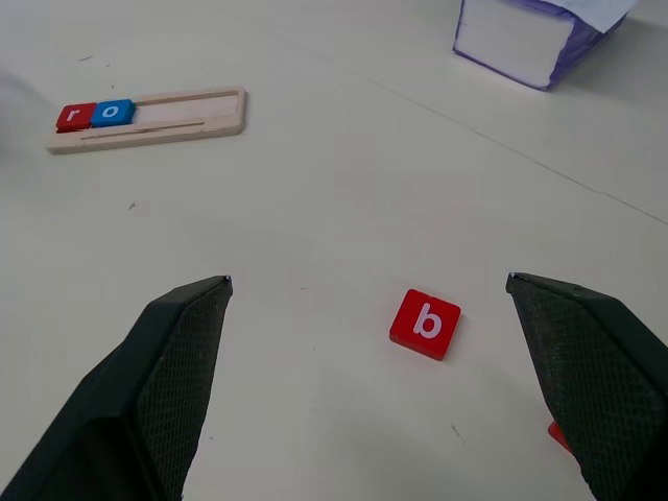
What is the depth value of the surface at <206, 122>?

31.8 cm.

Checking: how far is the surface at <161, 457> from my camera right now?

6.3 cm.

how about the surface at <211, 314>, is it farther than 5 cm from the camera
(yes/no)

Yes.

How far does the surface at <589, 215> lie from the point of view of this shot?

25.9 cm.

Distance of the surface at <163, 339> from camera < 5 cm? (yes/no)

No.

